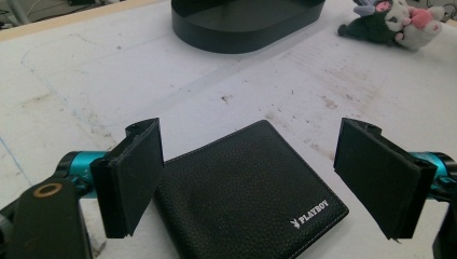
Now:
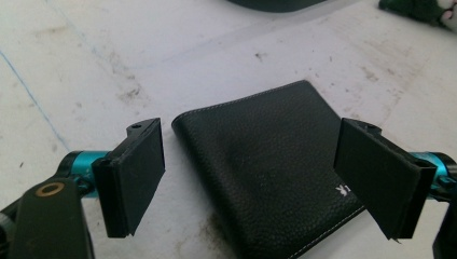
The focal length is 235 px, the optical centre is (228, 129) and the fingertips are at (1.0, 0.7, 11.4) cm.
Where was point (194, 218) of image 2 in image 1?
out of view
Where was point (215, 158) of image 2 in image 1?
[178, 207]
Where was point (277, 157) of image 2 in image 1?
[236, 198]
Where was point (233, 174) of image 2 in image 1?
[194, 221]
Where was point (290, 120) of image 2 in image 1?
[248, 161]
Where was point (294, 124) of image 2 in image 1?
[252, 165]
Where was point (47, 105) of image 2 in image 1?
[32, 171]
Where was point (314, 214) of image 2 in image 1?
[268, 249]
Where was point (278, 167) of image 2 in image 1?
[236, 208]
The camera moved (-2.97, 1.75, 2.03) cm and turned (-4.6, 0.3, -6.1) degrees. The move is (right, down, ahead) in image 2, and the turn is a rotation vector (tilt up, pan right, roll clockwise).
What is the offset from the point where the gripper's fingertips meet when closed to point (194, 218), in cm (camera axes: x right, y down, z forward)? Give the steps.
Match in image 1: out of view, so can't triangulate
Depth ≈ 12.7 cm
Right of the camera = (x − centre x) × depth / focal length = (194 − 228) × 12.7 / 235 = -1.8 cm
Down from the camera = (y − centre y) × depth / focal length = (218 − 129) × 12.7 / 235 = 4.8 cm
Offset = (right, down, depth) − fingertips = (-1.8, 4.8, 12.7) − (1.0, 0.7, 11.4) = (-2.8, 4.1, 1.3) cm
Between the fingers? no
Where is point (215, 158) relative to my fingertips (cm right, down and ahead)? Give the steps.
Match in image 1: (178, 207)
Lens distortion: small
Without the rotation = (178, 207) rotated by (4.6, -0.3, 6.1) degrees = (171, 181)
Disparity in x = 171 − 215 = -44 px
Pixels from centre = 171 − 228 = -57 px
Depth = (focal length × move right − pixels from centre × move ahead) / disparity = (235 × (-2.97) − (-57) × 2.03) / (-44) = (-697.95 − (-115.71)) / (-44) = -582.24 / (-44) = 13.2 cm
Right of the camera = (x − centre x) × depth / focal length = (215 − 228) × 13.2 / 235 = -0.7 cm
Down from the camera = (y − centre y) × depth / focal length = (158 − 129) × 13.2 / 235 = 1.6 cm
Offset = (right, down, depth) − fingertips = (-0.7, 1.6, 13.2) − (1.0, 0.7, 11.4) = (-1.7, 0.9, 1.8) cm
Between the fingers? no
